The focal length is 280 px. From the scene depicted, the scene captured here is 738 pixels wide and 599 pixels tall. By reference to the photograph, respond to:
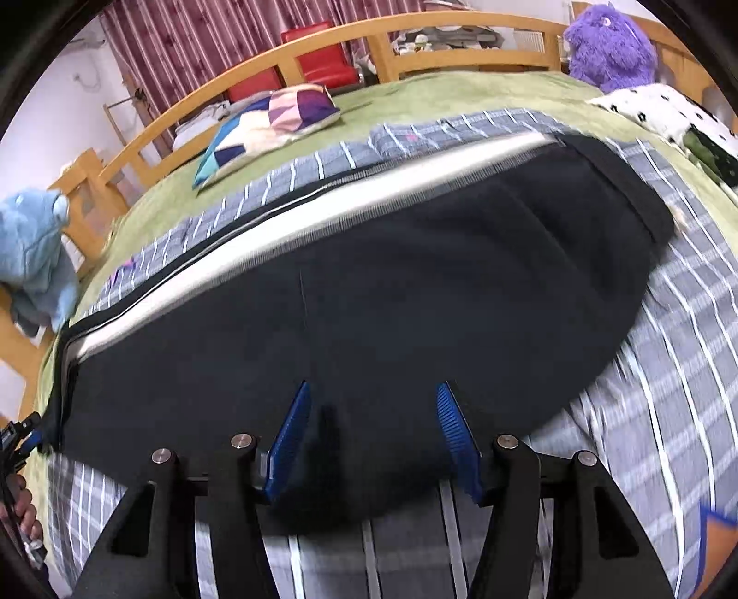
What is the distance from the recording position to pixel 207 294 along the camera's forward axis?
0.24 m

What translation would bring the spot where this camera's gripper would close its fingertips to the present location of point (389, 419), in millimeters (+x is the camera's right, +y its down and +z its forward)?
(7, 17, 10)

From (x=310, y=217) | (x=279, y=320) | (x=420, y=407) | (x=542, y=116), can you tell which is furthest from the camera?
(x=542, y=116)

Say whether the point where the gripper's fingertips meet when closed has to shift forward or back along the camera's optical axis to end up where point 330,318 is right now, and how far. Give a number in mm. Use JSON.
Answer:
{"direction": "forward", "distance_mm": 58}

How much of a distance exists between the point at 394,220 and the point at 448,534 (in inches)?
8.56

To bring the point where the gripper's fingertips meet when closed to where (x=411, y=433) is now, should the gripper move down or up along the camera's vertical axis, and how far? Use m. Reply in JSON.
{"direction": "down", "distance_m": 0.023}

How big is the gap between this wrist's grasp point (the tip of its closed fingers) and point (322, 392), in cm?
4.2

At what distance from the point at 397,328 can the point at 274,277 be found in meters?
0.12

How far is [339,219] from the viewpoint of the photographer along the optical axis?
0.803ft

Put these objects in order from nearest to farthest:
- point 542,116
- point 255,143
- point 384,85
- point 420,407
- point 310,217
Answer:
point 420,407 < point 310,217 < point 542,116 < point 255,143 < point 384,85

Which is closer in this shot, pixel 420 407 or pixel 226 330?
pixel 420 407

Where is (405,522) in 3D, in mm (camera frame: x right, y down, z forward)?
(14, 95, 104)

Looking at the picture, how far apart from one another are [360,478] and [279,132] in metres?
0.61

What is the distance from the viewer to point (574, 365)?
0.12 metres

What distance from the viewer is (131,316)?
276 millimetres

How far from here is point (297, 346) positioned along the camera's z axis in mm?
181

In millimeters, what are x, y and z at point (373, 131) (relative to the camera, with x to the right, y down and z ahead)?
(-1, -287, 382)

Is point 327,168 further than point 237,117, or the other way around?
point 237,117

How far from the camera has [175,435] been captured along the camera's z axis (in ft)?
0.51

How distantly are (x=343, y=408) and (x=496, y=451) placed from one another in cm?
9.5

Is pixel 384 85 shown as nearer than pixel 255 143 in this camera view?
No

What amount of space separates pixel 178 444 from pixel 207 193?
0.53 m

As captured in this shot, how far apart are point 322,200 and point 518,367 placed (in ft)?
0.76

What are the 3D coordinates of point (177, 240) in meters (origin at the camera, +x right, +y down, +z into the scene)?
(-0.309, -0.116, 0.359)

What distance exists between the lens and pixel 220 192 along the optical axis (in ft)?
1.51

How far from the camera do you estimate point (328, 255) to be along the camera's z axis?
224 millimetres

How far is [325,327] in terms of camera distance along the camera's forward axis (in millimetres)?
184
